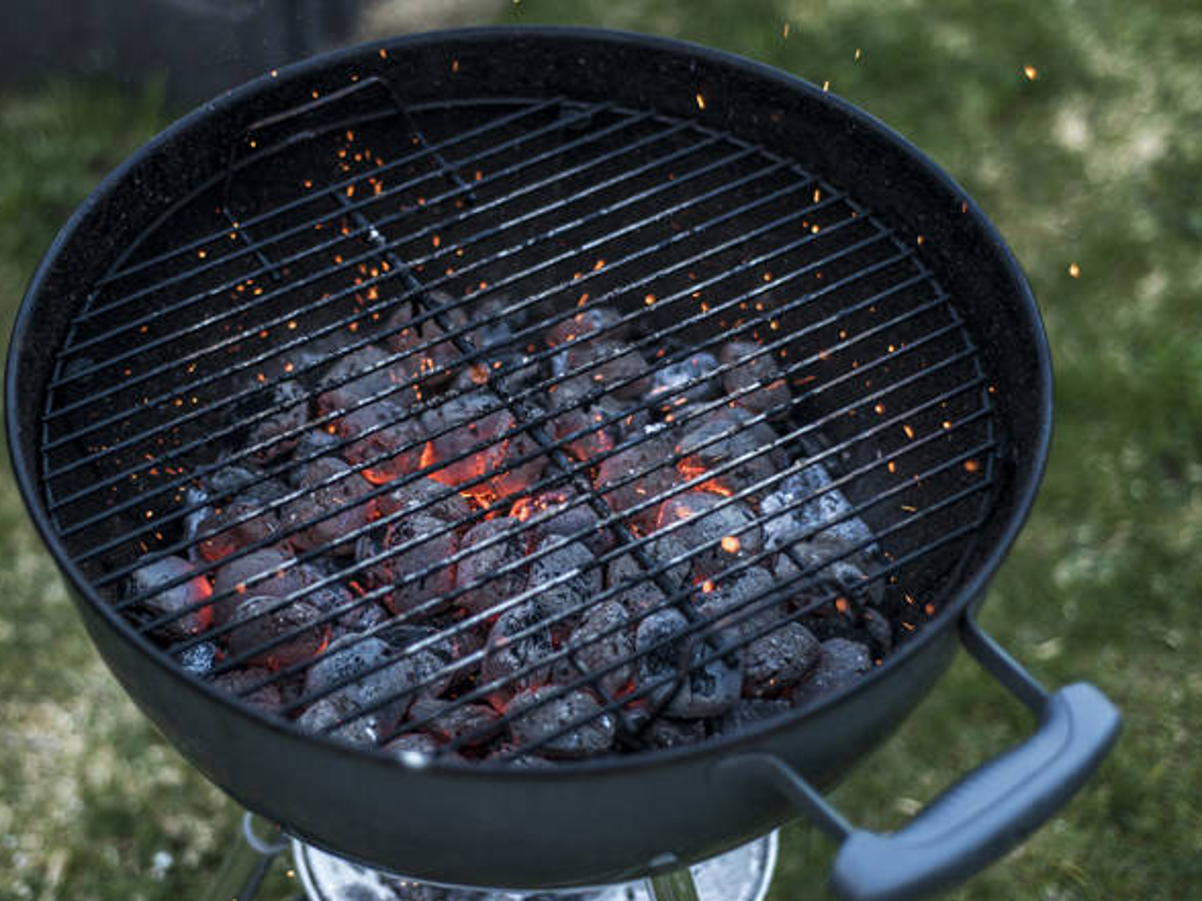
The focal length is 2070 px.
Operator: Guess the length of the grill handle at pixel 974,797. Use cm. Round it.
Robot: 15cm
Operator: From where this photo was taken, how far away is the grill handle at pixel 974,797? Use cm. Round it.
Robot: 96cm
Operator: Does a 30cm opening suffice to grasp the metal cooking grate at pixel 524,258 across its width? (yes/no)
Robot: No
Operator: How far is it from the metal cooking grate at pixel 524,258 over to the grill handle at pixel 974,797? Use cm. Round it.
Robot: 56cm
